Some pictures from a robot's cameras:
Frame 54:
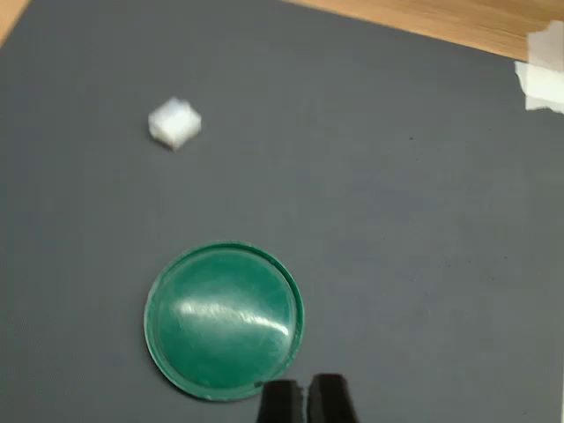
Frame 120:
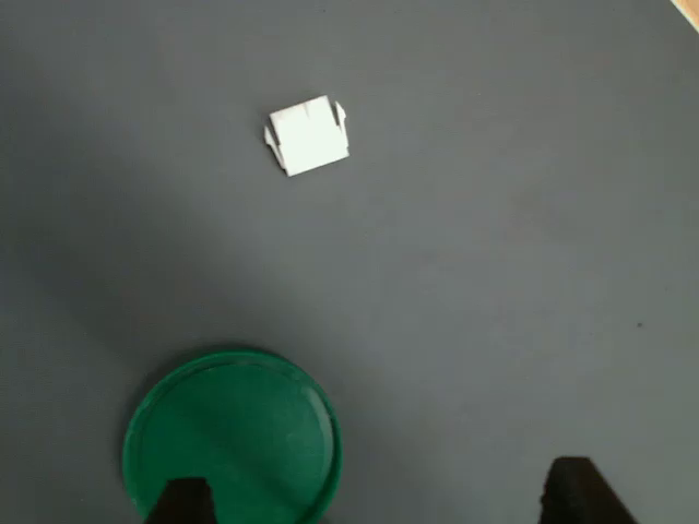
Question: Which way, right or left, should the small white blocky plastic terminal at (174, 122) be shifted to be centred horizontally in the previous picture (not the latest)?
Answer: Right

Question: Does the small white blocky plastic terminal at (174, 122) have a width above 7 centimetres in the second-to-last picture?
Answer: No

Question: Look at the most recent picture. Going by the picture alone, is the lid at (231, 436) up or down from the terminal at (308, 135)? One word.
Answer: Down

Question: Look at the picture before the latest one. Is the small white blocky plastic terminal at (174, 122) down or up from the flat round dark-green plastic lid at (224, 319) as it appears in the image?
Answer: Up

